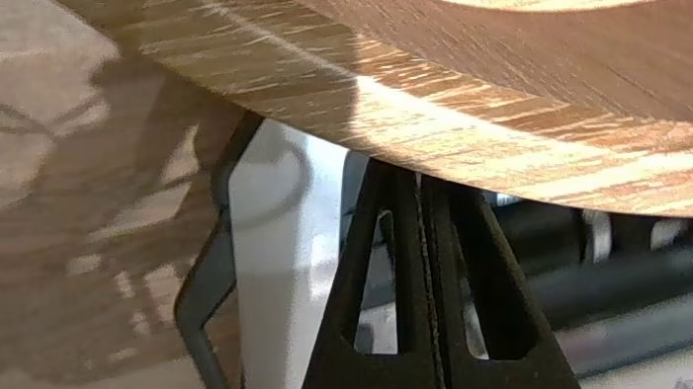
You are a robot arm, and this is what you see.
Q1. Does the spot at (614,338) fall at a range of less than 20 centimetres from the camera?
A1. No.

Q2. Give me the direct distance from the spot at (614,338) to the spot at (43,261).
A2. 71.5 centimetres.

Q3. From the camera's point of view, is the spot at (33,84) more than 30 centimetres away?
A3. Yes.

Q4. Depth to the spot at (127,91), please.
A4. 74.4 centimetres.

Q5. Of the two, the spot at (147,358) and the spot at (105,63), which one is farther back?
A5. The spot at (147,358).

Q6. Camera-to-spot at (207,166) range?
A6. 78.8 centimetres.

